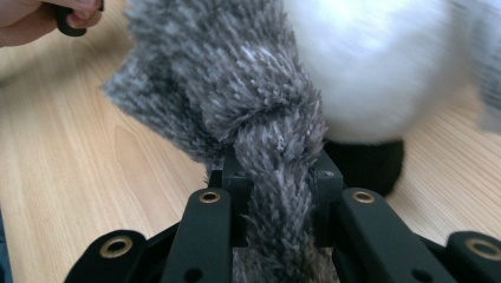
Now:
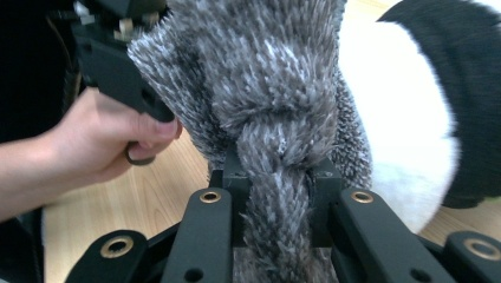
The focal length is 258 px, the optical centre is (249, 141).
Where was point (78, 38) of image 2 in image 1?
out of view
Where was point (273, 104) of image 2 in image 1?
moved
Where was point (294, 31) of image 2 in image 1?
moved
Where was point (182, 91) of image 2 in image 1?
moved
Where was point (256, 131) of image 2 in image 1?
moved
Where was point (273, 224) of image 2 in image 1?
moved
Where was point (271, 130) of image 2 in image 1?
moved
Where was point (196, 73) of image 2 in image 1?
moved
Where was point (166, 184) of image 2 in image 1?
[106, 63]
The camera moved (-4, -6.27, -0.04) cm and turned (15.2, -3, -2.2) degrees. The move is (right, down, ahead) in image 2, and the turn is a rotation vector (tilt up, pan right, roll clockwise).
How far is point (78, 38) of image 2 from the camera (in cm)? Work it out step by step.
Match in image 1: out of view, so can't triangulate
Depth by eye ≈ 13.3 cm
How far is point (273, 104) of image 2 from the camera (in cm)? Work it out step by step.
Match in image 1: it moved, so can't triangulate
Depth by eye ≈ 7.3 cm
